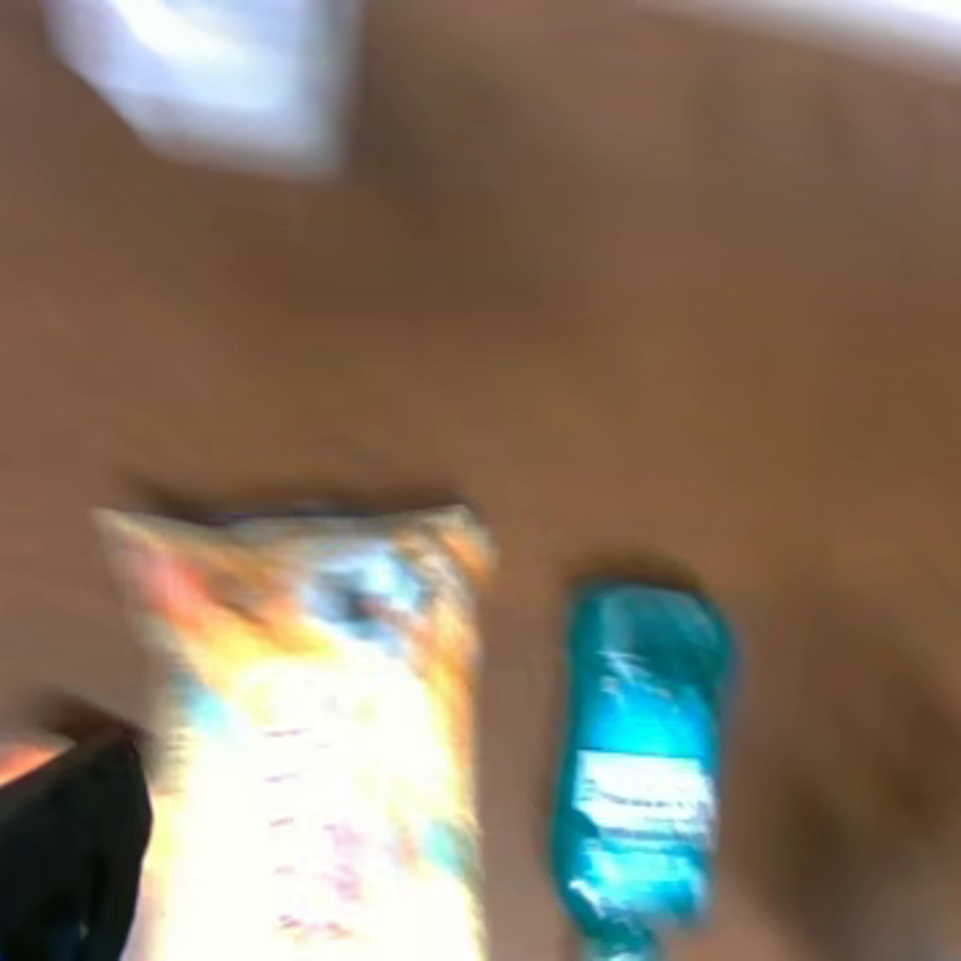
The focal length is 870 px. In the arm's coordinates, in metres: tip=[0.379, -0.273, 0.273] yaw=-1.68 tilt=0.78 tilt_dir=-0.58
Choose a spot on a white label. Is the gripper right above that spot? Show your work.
White label: at (647, 796)
Spot straight below the gripper: (278, 707)
Error right in the image: about 0.155 m
Error up in the image: about -0.038 m
Image right, in the arm's axes = (cos(yaw), sin(yaw)) = (cos(-1.68), sin(-1.68)) = (-0.109, -0.994)
Image up, in the arm's axes = (-sin(yaw), cos(yaw)) = (0.994, -0.109)
Move = error right * image right + error up * image up = 0.155 * (-0.109, -0.994) + (-0.038) * (0.994, -0.109) = (-0.055, -0.150) m
Target = tip + move = (0.379, -0.273) + (-0.055, -0.150) = (0.324, -0.423) m
Distance to move = sqrt((-0.055)^2 + (-0.150)^2) = 0.160 m
Lined up (within 0.02 m)? 0.160 >= 0.02, so no
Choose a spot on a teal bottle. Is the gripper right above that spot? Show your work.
Teal bottle: at (647, 631)
Spot straight below the gripper: (278, 707)
Error right in the image: about 0.157 m
Error up in the image: about 0.031 m
Image right, in the arm's axes = (cos(yaw), sin(yaw)) = (cos(-1.68), sin(-1.68)) = (-0.109, -0.994)
Image up, in the arm's axes = (-sin(yaw), cos(yaw)) = (0.994, -0.109)
Move = error right * image right + error up * image up = 0.157 * (-0.109, -0.994) + 0.031 * (0.994, -0.109) = (0.014, -0.159) m
Target = tip + move = (0.379, -0.273) + (0.014, -0.159) = (0.393, -0.432) m
Distance to move = sqrt(0.014^2 + (-0.159)^2) = 0.160 m
Lined up (within 0.02 m)? 0.160 >= 0.02, so no
